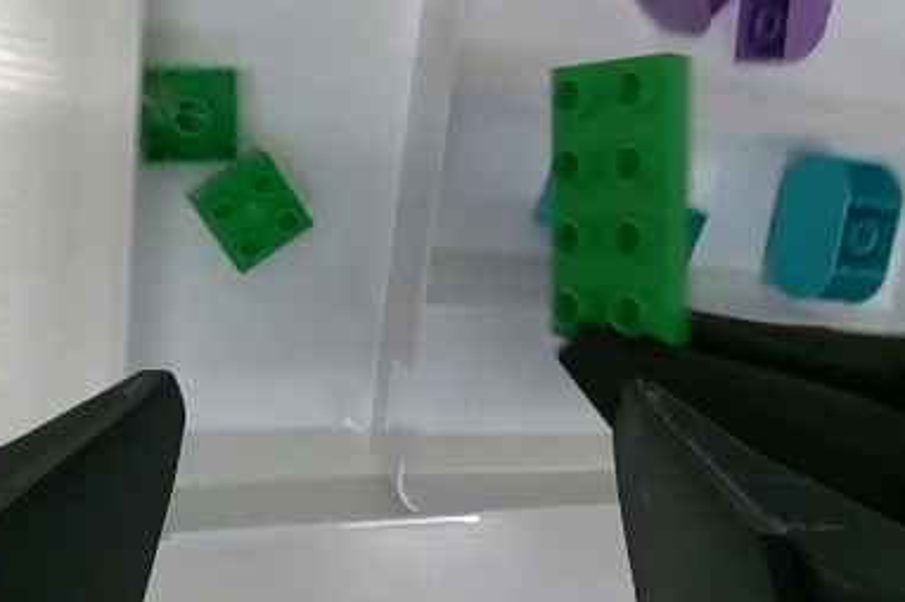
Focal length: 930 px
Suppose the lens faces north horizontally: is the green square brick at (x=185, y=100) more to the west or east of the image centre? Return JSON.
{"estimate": "west"}

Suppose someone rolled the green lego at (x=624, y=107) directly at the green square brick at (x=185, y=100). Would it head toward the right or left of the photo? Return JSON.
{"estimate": "left"}

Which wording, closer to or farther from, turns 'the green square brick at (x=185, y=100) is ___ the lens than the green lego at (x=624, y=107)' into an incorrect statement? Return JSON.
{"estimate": "closer to"}

